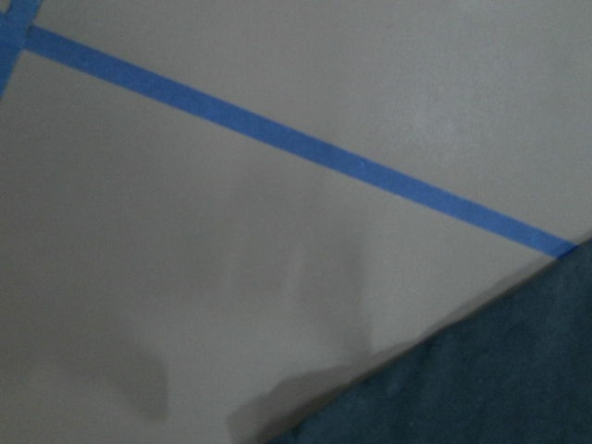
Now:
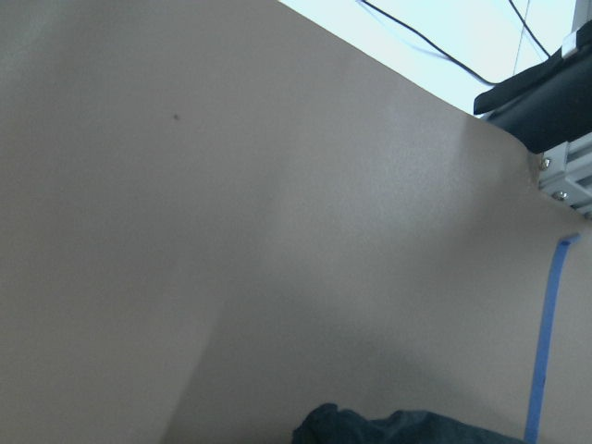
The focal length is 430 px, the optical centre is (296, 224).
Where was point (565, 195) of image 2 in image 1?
out of view
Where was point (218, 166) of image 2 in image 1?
out of view
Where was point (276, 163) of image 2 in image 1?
out of view
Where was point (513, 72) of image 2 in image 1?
out of view
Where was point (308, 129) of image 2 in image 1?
out of view
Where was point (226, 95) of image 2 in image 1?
out of view
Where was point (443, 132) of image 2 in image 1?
out of view
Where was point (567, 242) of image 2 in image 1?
out of view
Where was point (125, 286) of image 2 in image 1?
out of view
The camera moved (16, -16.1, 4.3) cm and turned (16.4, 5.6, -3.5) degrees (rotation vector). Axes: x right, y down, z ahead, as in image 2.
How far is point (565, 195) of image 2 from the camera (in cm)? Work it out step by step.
Same point in image 1: out of view, so can't triangulate
Depth ≈ 31.5 cm
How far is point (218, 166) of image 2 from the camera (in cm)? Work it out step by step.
Same point in image 1: out of view, so can't triangulate
Depth ≈ 24.9 cm
